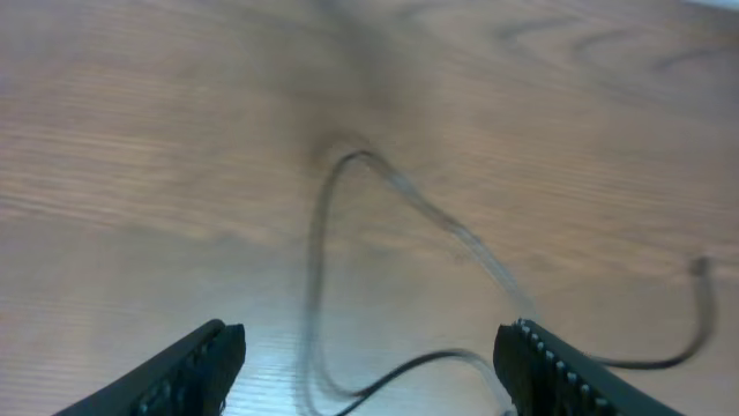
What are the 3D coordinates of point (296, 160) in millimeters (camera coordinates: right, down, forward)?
(-73, -46, 358)

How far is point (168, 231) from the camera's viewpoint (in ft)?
1.090

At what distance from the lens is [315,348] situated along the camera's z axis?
337 mm

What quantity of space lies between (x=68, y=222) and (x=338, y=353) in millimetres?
262

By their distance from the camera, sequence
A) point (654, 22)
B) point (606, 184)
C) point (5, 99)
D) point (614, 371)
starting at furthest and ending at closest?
1. point (654, 22)
2. point (606, 184)
3. point (614, 371)
4. point (5, 99)

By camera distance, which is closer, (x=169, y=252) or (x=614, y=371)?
(x=169, y=252)

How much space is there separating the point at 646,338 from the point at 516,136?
249 mm

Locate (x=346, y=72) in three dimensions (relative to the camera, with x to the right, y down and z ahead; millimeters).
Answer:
(-26, -137, 378)

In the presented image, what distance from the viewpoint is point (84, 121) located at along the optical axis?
1.098 ft

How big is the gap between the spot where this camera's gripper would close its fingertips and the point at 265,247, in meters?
0.266

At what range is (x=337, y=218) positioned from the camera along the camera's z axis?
0.356m

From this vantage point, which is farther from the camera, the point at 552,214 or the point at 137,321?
the point at 552,214

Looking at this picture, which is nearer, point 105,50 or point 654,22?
point 105,50

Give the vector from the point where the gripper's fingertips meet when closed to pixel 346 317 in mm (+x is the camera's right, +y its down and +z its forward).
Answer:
(-22, 66, 250)

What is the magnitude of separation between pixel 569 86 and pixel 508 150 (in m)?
0.110

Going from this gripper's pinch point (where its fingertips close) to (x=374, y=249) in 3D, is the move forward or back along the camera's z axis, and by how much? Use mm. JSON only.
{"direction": "forward", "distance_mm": 262}

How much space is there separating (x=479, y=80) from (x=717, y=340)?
1.239 ft

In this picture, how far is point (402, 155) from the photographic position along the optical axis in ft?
1.228

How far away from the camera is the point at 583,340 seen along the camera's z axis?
37.6cm

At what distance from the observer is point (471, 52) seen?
0.402 meters

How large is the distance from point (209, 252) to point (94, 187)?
0.116m

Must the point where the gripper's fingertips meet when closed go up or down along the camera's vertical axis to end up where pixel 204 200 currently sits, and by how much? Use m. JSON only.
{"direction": "up", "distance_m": 0.041}

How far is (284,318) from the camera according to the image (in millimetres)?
337

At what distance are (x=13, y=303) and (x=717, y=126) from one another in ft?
2.416

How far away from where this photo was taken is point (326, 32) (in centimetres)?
38.0

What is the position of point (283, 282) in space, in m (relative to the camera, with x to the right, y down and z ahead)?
(-0.081, 0.067, 0.341)

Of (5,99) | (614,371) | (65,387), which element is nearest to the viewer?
(65,387)
